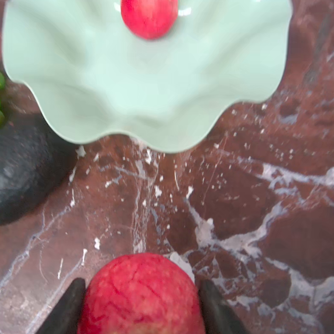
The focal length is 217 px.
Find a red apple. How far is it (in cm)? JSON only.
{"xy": [138, 311], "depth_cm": 7.1}
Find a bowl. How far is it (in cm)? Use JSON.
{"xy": [138, 87], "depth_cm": 22.1}
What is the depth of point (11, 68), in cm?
17.2
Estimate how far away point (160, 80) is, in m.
0.22
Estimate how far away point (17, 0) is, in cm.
18.7
